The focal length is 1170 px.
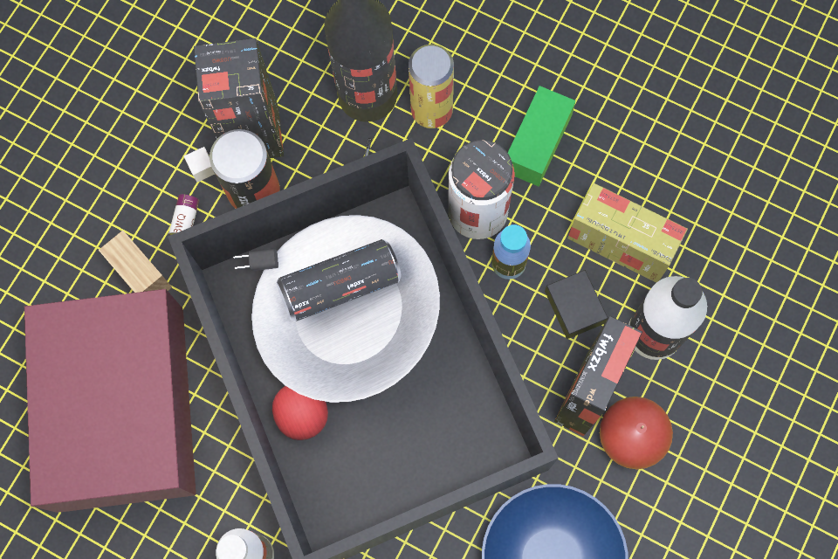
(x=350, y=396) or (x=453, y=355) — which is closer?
(x=350, y=396)

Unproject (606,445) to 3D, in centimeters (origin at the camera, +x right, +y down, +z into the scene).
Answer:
(21.2, 18.8, 132.3)

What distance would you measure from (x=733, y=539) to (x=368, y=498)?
0.421 m

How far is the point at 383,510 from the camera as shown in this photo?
1.353m

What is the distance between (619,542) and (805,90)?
24.54 inches

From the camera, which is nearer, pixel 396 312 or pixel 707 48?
pixel 396 312

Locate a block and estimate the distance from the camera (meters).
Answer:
(133, 265), 1.384 meters

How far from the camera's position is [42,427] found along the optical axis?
1.293 m

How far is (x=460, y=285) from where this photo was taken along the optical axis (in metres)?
1.361

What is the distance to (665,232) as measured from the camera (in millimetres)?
1357

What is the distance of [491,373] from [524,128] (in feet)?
0.988

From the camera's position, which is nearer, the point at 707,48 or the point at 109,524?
the point at 109,524

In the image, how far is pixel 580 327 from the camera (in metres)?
1.380

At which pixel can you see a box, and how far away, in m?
[575, 304], 1.388 m

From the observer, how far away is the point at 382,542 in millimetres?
1346

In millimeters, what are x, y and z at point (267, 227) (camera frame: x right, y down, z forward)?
(-180, -62, 1391)

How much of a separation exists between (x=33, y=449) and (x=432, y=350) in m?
0.466

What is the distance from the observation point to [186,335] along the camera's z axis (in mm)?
1415

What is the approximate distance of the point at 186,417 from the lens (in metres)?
1.362
